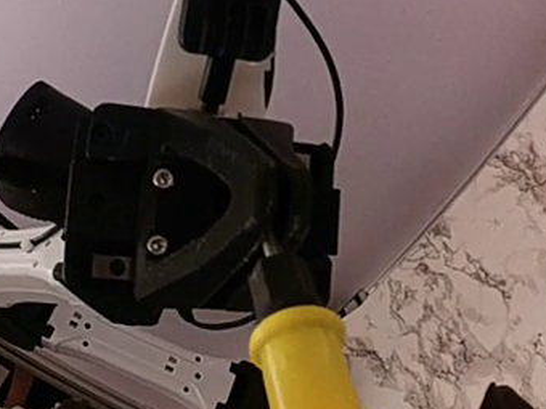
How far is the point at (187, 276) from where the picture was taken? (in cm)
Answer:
roughly 15.4 centimeters
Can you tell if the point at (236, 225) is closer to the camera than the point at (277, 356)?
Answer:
nope
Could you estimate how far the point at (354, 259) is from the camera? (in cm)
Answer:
roughly 77.9 centimeters
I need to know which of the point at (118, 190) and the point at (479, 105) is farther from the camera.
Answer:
the point at (479, 105)
